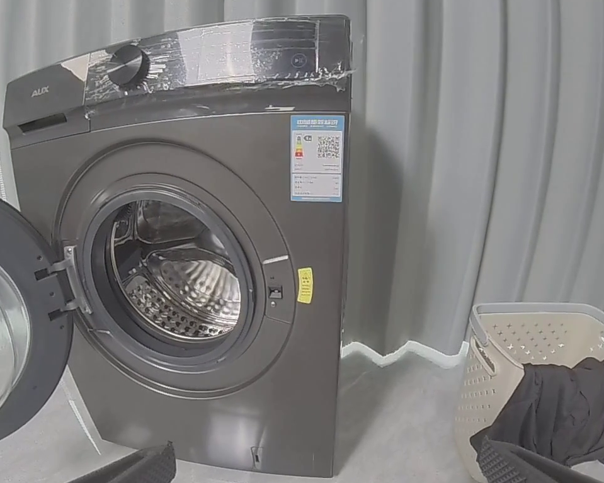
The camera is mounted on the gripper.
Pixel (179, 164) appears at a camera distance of 450 millimetres.
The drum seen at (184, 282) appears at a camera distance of 820 millimetres.
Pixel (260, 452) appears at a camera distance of 587 millimetres.
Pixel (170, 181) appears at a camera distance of 462 millimetres.
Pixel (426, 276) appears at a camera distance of 1048 millimetres.
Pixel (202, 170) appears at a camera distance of 449 millimetres.
